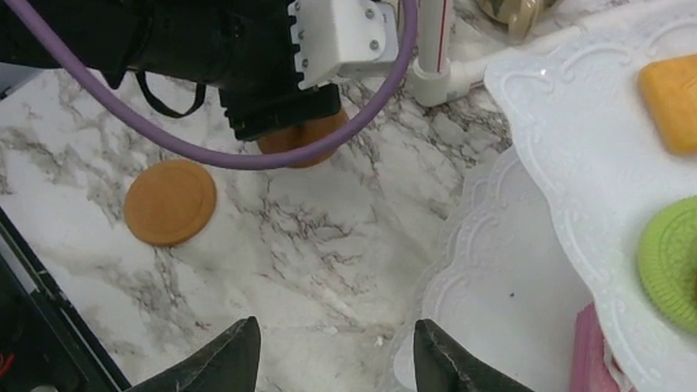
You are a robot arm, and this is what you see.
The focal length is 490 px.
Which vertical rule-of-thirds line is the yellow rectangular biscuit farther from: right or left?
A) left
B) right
A)
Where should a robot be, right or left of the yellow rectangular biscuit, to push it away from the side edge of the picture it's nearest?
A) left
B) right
B)
